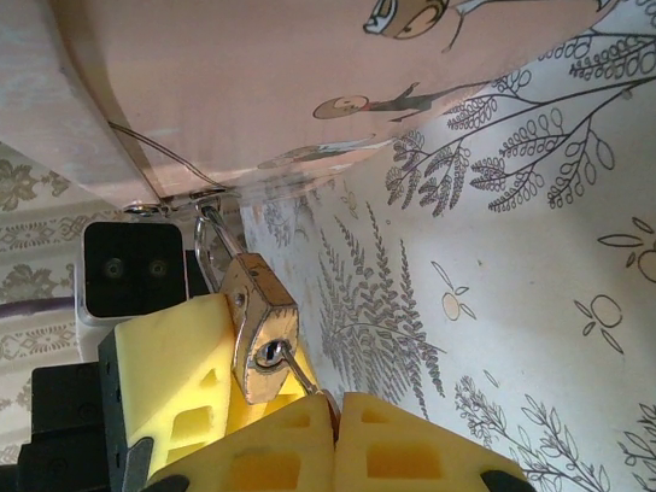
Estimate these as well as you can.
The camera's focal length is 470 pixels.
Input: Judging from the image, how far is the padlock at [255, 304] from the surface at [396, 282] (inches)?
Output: ~2.5 inches
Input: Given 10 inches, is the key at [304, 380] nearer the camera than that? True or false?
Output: True
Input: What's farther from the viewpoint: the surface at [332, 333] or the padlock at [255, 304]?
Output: The surface at [332, 333]
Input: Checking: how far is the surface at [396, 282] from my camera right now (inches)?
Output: ~6.4 inches
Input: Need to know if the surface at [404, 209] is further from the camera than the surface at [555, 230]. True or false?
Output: True
